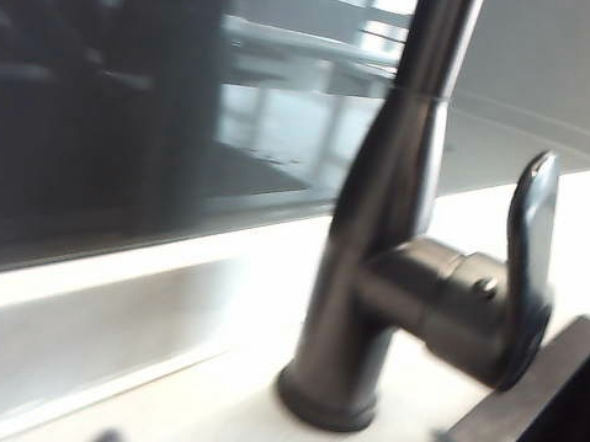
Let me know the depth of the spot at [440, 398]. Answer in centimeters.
27.8cm
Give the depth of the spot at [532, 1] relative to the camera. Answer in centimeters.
47.8cm
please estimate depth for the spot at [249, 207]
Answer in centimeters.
29.1cm
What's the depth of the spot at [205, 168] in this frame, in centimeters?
26.1cm
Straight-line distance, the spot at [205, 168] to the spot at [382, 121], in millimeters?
91mm
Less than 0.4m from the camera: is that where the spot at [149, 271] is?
Yes
